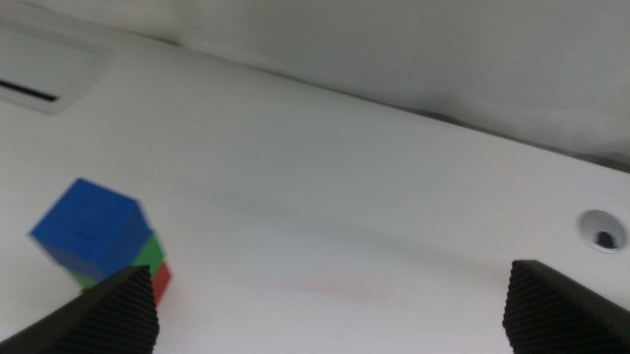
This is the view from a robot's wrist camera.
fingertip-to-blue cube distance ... 0.251 metres
